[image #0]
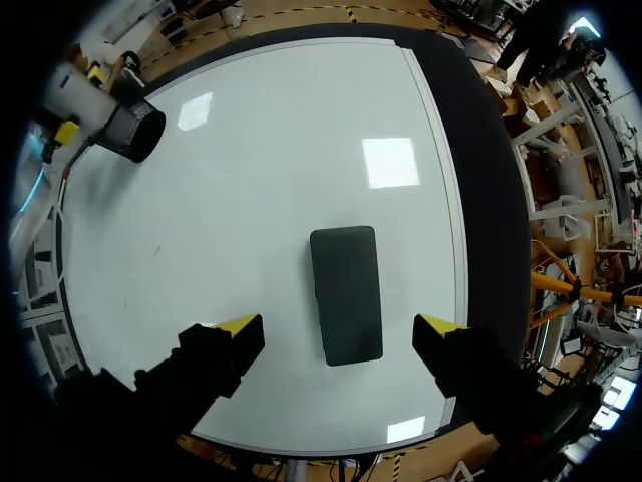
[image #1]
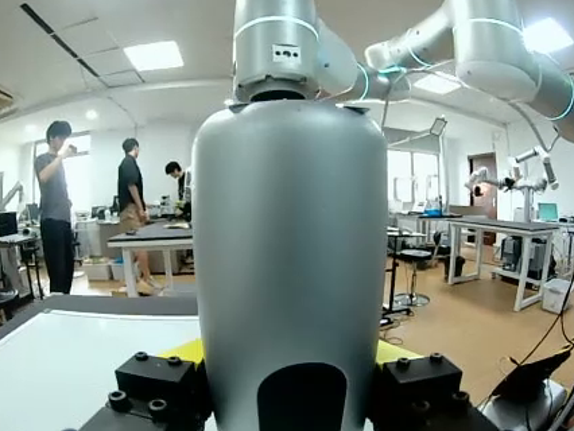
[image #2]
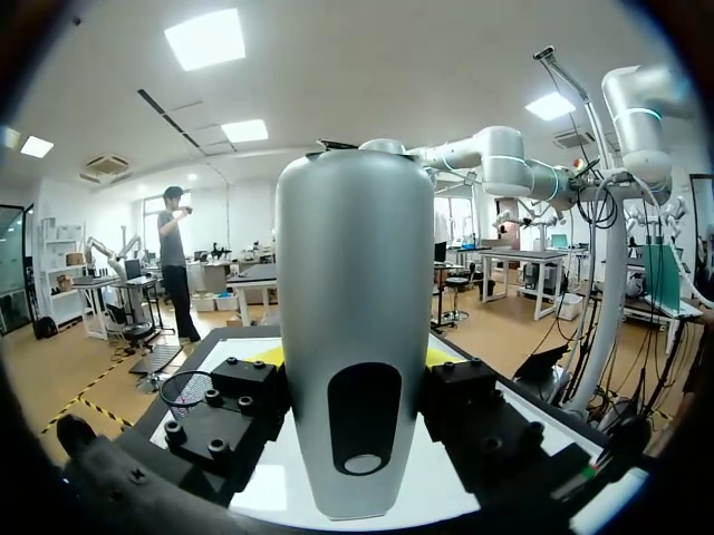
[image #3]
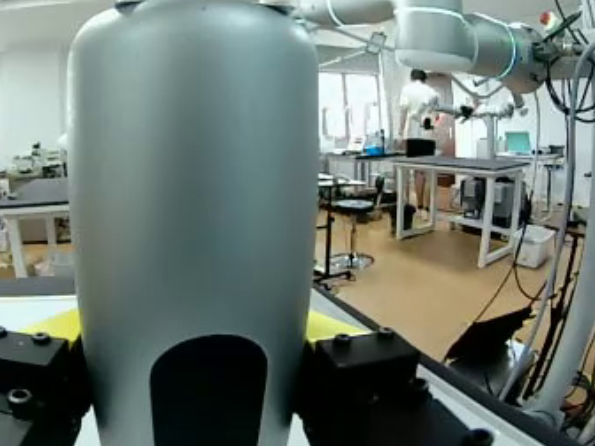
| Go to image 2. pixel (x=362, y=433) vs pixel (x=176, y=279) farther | pixel (x=176, y=279) |
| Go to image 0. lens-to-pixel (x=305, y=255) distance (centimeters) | 18.9 |
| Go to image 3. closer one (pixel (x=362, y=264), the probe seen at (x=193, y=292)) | probe seen at (x=193, y=292) |
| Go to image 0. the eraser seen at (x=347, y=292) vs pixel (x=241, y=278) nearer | eraser seen at (x=347, y=292) |
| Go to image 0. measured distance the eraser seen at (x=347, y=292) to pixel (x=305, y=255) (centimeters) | 5.9 |
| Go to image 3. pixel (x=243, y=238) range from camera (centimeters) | 7.1 |
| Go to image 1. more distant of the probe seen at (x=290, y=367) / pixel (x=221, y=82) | pixel (x=221, y=82) |
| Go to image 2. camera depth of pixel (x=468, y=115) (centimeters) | 246.7 |
